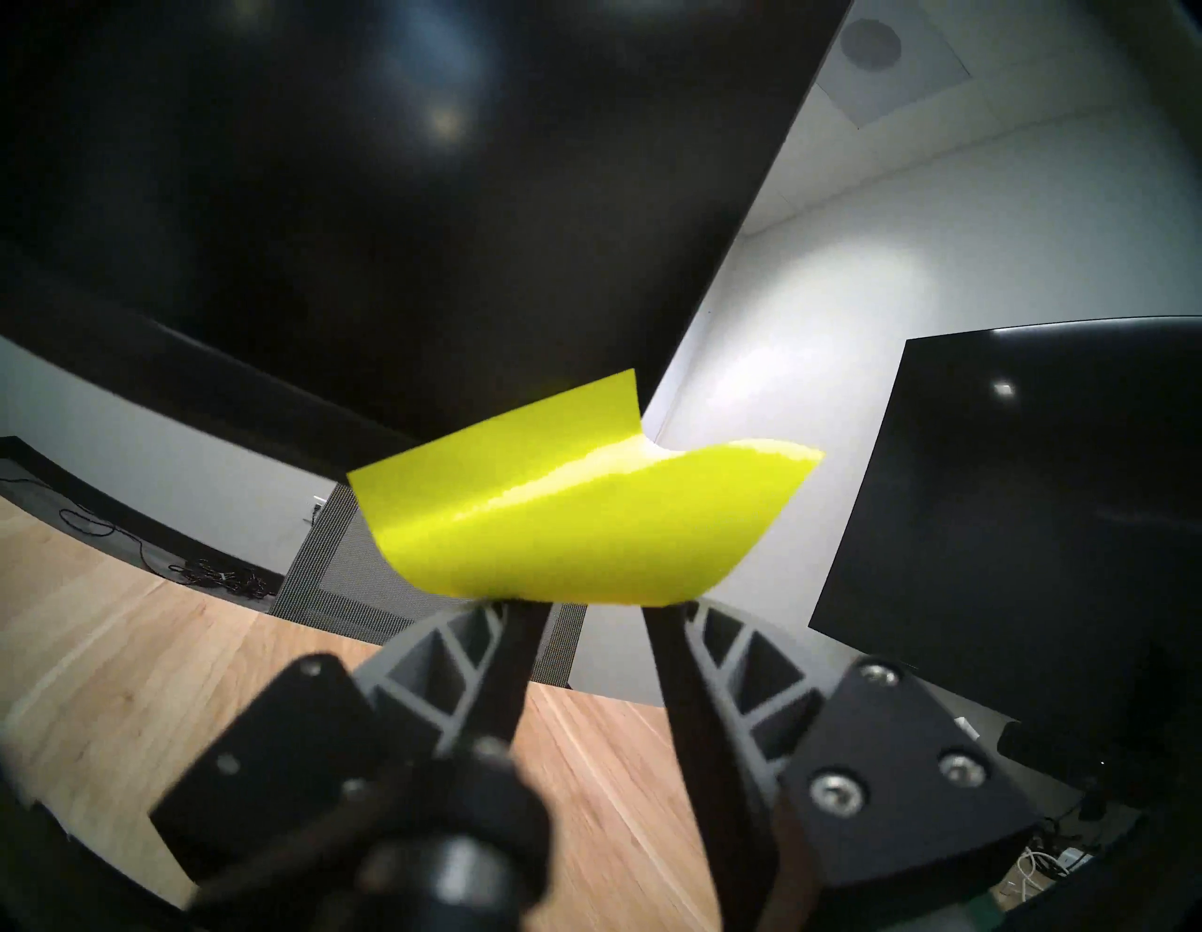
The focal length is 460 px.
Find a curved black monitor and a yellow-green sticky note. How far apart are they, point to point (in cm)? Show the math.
Curved black monitor: at (392, 193), depth ≈ 7.7 cm
Yellow-green sticky note: at (572, 519), depth ≈ 9.7 cm
Offset across the image ≈ 6.9 cm
Depth offset = 9.7 − 7.7 = 2.0 cm
Straight-line distance = √(offset across the image² + depth offset²) = √(6.9² + 2.0²) = 7.2 cm
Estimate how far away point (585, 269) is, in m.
0.106
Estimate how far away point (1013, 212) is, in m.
1.269
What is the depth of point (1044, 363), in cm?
95.3
